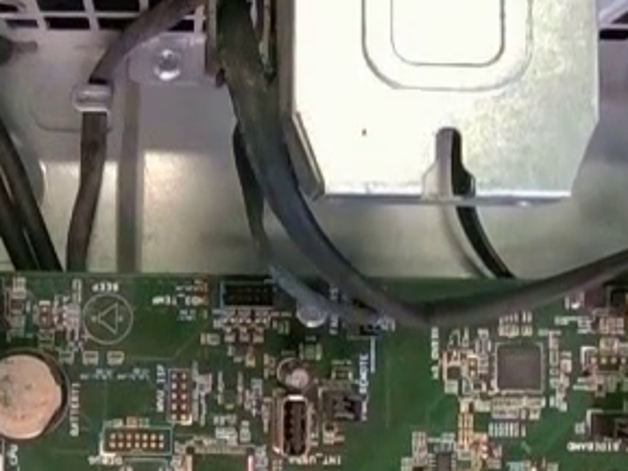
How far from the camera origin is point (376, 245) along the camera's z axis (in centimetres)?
23.5

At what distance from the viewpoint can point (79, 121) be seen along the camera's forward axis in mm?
229

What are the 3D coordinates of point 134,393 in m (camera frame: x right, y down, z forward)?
(-0.044, 0.039, 0.207)

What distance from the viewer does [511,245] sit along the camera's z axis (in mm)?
239

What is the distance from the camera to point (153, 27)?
0.676 ft

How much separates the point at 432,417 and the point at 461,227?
0.05 metres

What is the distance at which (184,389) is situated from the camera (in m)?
0.21

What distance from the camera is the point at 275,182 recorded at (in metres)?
0.15

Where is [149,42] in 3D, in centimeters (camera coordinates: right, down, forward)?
(-4.3, -5.0, 22.5)

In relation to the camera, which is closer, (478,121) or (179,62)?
(478,121)

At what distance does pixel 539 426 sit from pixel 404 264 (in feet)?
0.17

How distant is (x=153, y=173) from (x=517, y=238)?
98 millimetres

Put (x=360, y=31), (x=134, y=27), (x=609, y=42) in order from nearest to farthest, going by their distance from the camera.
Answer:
(x=360, y=31)
(x=134, y=27)
(x=609, y=42)

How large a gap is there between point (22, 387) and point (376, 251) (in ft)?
0.32

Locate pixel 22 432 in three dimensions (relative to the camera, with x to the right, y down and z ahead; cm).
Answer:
(-6.9, 4.7, 19.6)

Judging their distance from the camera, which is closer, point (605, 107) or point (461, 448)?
point (461, 448)

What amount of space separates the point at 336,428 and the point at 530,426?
48mm

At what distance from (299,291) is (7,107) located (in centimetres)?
11.2

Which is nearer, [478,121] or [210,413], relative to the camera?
[478,121]

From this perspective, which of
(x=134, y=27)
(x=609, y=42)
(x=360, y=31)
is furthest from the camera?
(x=609, y=42)

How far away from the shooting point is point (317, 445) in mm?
214

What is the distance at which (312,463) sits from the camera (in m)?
0.21

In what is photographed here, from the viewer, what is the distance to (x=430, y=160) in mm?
139
